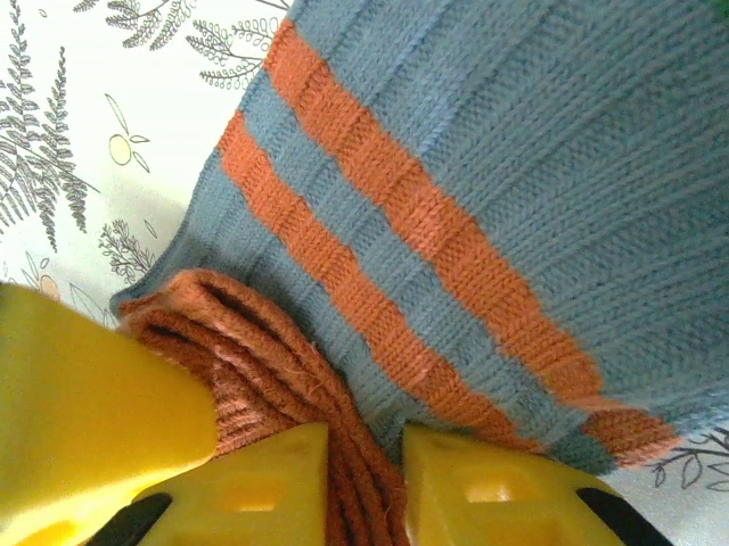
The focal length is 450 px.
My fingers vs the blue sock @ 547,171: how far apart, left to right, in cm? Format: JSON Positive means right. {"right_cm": 2.3}
